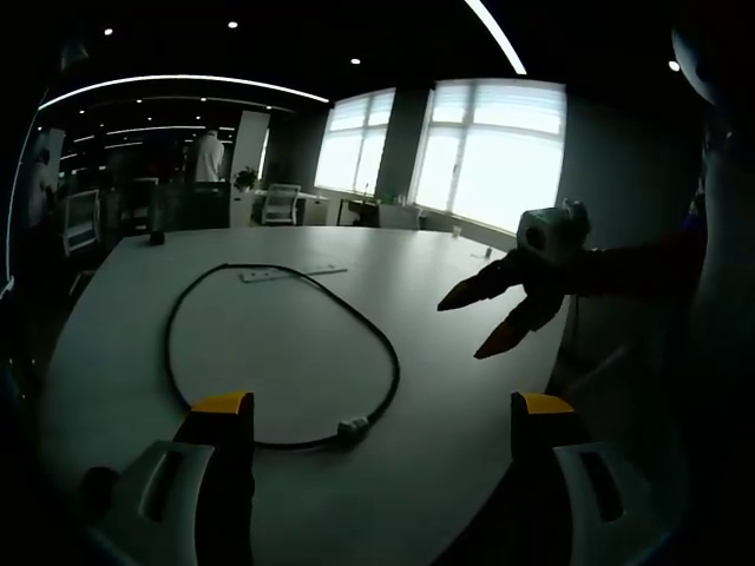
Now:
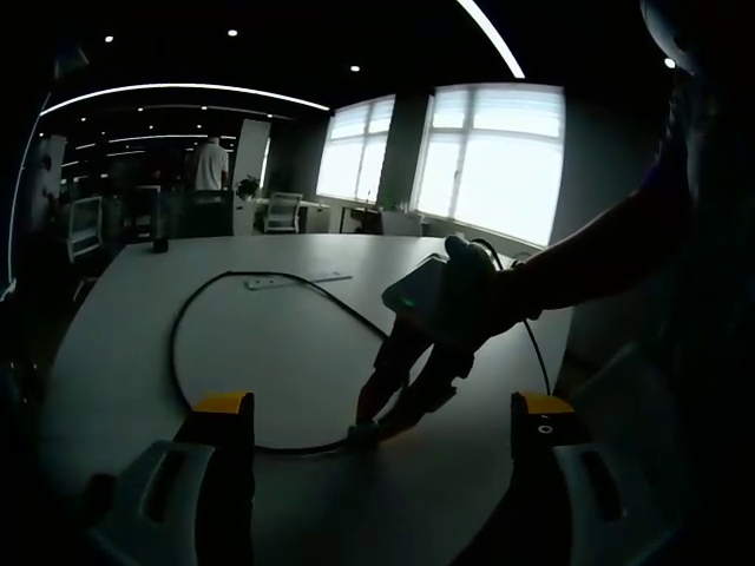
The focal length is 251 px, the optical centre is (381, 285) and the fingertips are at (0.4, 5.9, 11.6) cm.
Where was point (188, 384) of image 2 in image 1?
[183, 379]
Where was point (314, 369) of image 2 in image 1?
[308, 363]
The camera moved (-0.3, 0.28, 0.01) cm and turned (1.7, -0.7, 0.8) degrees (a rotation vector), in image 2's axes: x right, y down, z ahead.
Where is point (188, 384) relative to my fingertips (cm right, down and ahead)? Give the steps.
In image 1: (183, 379)
Lens distortion: too large to triangulate
Depth by eye: about 22.0 cm
Right of the camera: about -23.7 cm
Down from the camera: about 12.2 cm
From the fingertips = (right, down, depth) - fingertips = (-23.7, 12.2, 22.0) - (0.4, 5.9, 11.6) = (-24.1, 6.3, 10.4) cm
Between the fingers? no
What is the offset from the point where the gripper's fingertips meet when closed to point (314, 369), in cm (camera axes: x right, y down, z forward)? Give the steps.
In image 1: (308, 363)
Lens distortion: small
Corrected for the turn = (308, 363) rotated by (-1.7, 0.7, -0.8) degrees = (312, 372)
Disparity in y = 372 - 369 = 3 px, too small to triangulate
Depth by eye: about 31.7 cm
Right of the camera: about -9.1 cm
Down from the camera: about 11.4 cm
From the fingertips = (right, down, depth) - fingertips = (-9.1, 11.4, 31.7) - (0.4, 5.9, 11.6) = (-9.5, 5.5, 20.1) cm
Between the fingers? no
